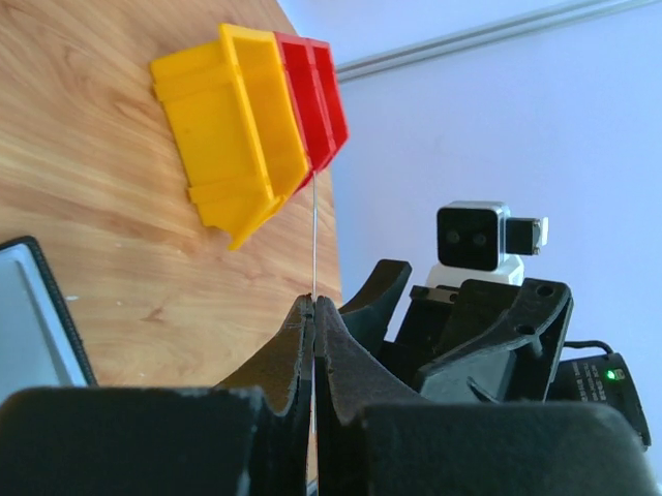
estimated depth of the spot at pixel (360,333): 242mm
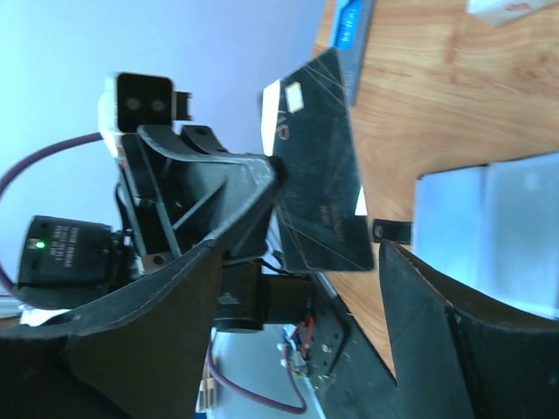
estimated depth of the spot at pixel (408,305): 104mm
